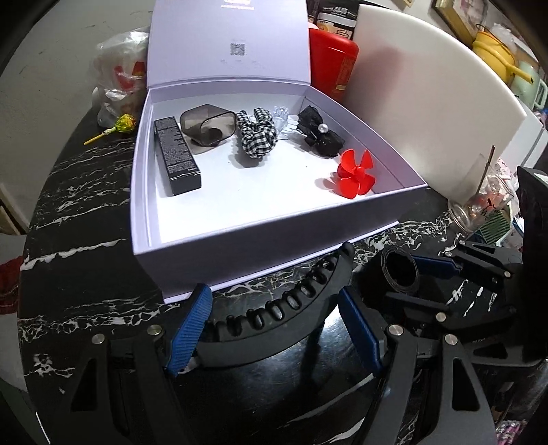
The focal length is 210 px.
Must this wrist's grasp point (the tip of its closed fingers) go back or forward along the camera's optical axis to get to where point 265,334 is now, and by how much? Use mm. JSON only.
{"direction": "back", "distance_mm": 32}

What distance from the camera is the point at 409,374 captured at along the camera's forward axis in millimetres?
47

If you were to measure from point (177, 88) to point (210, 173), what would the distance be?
0.417ft

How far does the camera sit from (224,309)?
0.119m

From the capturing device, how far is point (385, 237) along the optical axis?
18.2 cm

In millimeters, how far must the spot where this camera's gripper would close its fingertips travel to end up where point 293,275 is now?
19

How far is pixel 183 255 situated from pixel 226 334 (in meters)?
0.046

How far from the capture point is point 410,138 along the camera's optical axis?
249 mm

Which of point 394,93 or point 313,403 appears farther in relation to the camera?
point 394,93

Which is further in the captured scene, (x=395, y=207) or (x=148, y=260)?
(x=395, y=207)

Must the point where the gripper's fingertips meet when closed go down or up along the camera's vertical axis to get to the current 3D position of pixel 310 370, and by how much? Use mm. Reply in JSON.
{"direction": "down", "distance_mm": 50}

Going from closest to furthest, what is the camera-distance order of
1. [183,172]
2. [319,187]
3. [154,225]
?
[154,225], [183,172], [319,187]

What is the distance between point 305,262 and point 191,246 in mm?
91

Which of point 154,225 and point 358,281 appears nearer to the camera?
point 154,225

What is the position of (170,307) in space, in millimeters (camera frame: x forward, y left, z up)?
(111, 62, -47)

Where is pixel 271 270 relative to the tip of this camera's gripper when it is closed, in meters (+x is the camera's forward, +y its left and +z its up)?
(0.007, 0.001, 0.009)

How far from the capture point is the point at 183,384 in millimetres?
87

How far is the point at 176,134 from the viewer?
17.6 centimetres

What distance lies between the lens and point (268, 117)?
0.207 metres

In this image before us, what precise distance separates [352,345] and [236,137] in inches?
9.08

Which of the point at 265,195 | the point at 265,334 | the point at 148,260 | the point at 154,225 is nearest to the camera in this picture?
the point at 148,260

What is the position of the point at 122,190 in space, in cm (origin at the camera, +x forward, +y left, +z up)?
(15.3, 13.7, 3.8)

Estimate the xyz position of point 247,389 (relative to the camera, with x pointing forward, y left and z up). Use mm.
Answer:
(93, 15, -89)

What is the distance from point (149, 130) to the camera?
0.505ft

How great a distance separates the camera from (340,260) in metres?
0.138

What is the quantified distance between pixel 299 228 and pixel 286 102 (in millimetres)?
243

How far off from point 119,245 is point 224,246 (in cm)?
9.8
